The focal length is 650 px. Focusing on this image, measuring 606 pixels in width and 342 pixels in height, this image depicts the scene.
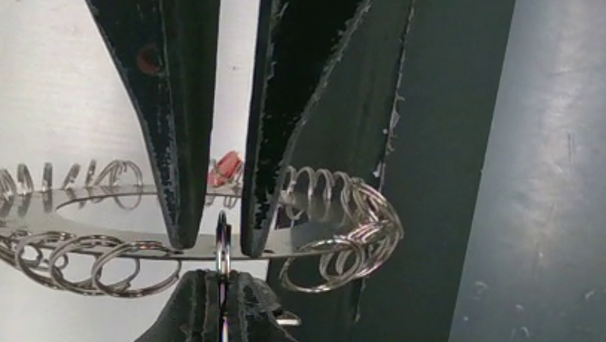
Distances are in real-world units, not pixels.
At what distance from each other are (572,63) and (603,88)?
2.8 cm

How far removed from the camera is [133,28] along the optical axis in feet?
0.303

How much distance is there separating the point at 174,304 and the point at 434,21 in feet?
1.105

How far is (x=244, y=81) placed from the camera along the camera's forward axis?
38.6 cm

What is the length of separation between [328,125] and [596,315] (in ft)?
0.744

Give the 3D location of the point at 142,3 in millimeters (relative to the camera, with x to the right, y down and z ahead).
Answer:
(-23, -23, 89)

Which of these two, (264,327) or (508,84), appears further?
(508,84)

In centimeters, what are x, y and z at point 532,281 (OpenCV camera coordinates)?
(14.9, 7.3, 43.9)

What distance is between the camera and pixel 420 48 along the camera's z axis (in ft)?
1.361

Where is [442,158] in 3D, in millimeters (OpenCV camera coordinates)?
(86, -7, 420)

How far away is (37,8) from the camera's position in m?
0.354

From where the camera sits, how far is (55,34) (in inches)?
14.06

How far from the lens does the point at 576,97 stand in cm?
44.4

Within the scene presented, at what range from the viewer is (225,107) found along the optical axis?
384 mm

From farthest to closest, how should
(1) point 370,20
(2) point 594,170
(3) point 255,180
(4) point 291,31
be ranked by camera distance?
(2) point 594,170 > (1) point 370,20 > (3) point 255,180 > (4) point 291,31

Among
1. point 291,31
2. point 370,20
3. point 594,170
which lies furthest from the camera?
point 594,170

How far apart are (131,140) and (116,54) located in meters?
0.284

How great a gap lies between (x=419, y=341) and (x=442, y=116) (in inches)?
5.66

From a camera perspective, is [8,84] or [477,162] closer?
[8,84]

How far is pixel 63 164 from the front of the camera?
0.360 metres

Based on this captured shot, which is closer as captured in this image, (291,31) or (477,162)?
(291,31)

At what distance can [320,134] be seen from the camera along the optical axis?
402 millimetres

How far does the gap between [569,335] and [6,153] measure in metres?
0.379
